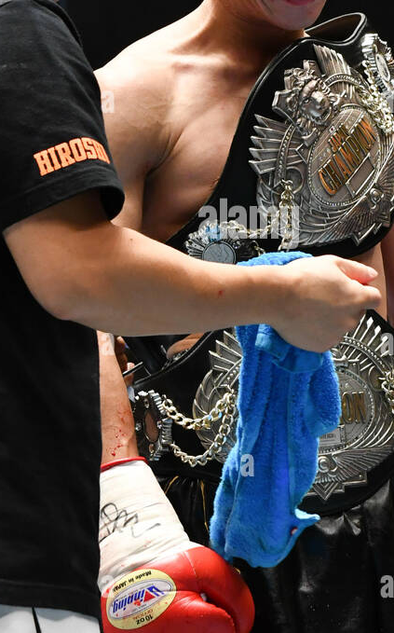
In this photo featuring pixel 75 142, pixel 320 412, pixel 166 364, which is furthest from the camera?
pixel 166 364

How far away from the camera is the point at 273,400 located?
1.41m

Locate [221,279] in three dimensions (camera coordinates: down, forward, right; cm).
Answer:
(-3, 120, 2)

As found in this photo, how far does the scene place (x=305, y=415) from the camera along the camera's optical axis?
1.41 metres

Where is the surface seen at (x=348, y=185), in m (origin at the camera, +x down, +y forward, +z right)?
(-0.15, 1.68, 0.17)

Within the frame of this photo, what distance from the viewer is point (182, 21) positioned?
1.88 meters

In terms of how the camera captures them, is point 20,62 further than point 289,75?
No

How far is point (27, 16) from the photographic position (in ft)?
3.94

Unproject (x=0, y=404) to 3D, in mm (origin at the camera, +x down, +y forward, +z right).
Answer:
(69, 1180, -154)

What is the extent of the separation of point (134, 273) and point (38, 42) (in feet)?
0.66

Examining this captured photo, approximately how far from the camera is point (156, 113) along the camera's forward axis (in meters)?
1.70

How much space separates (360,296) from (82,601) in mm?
338

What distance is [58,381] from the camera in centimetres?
121

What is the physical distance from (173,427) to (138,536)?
16cm

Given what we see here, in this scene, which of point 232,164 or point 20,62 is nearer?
point 20,62

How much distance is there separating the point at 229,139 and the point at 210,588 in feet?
1.68

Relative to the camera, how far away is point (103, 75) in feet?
5.69

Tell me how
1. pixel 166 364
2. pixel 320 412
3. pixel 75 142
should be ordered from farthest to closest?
1. pixel 166 364
2. pixel 320 412
3. pixel 75 142

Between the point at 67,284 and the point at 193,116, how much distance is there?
23.8 inches

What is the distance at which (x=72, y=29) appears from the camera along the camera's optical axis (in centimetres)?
126

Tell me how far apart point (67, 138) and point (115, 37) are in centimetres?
324

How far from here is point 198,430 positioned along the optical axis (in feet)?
5.37

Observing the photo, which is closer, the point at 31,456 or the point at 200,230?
the point at 31,456
